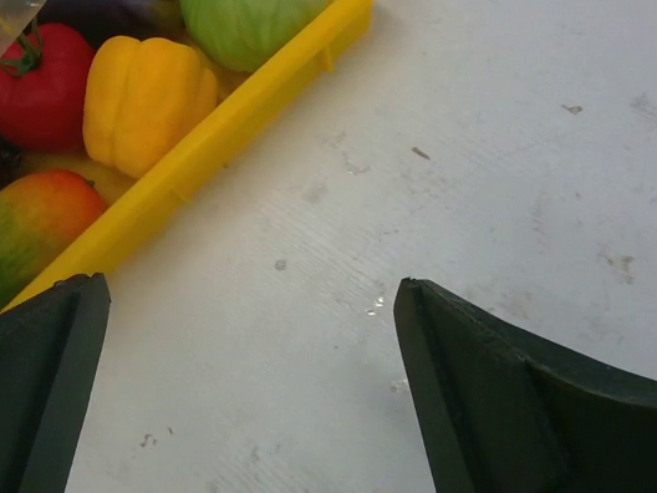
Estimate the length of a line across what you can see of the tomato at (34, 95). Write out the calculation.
Physical span ≈ 7.9 cm
Opposite edges: (27, 150), (44, 25)
Span in the image = √((44 - 27)² + (150 - 25)²) = 126 px
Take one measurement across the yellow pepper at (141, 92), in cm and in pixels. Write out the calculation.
Physical span ≈ 8.4 cm
Opposite edges: (86, 144), (189, 47)
Span in the image = √((189 - 86)² + (144 - 47)²) = 141 px
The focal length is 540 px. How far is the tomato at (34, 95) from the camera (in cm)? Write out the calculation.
Depth = focal length × physical span / span in the image = 540 × 7.9 / 126 = 33.9 cm
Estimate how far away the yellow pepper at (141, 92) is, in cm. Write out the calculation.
Depth = focal length × physical span / span in the image = 540 × 8.4 / 141 = 32.2 cm
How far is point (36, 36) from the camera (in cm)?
32.9
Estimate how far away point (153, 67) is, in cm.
30.4
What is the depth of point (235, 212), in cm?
34.7
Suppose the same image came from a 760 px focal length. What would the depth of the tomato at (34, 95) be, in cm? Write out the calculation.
Depth = focal length × physical span / span in the image = 760 × 7.9 / 126 = 47.7 cm
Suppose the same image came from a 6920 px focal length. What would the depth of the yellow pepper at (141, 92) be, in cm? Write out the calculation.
Depth = focal length × physical span / span in the image = 6920 × 8.4 / 141 = 412.3 cm
